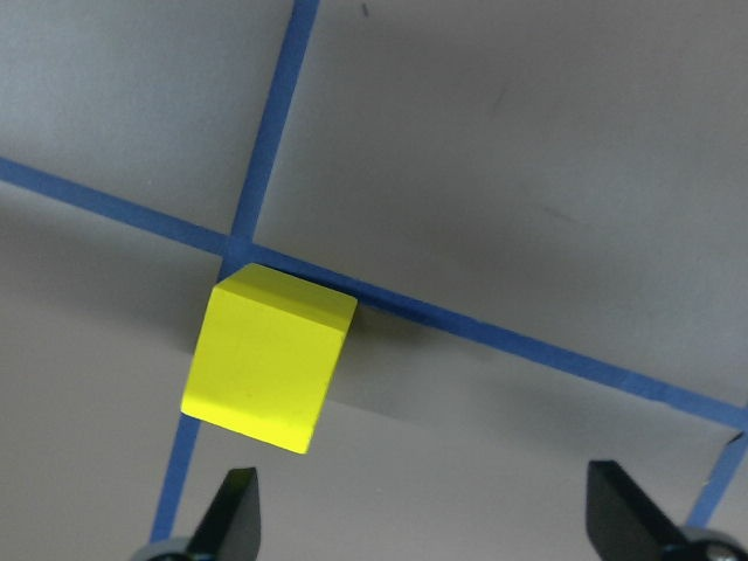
[INFO] the block @ (x=274, y=332) lateral offset from jaws: left: 4.9 cm
[INFO] wrist-cam vertical offset from the gripper's centerline to the block @ (x=274, y=332): up: 3.7 cm
[INFO] remaining fingertip advance to the block @ (x=274, y=332): 3.3 cm
